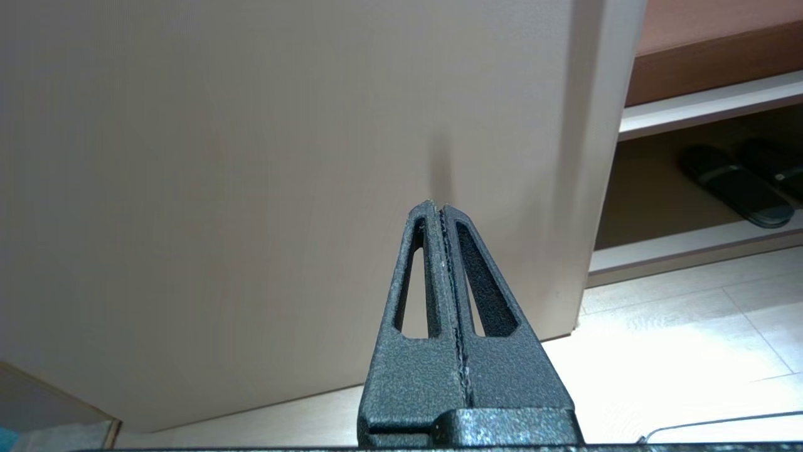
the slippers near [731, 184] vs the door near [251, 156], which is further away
The slippers
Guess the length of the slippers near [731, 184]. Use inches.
10.5 in
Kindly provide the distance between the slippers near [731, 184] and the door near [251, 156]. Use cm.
100.2 cm
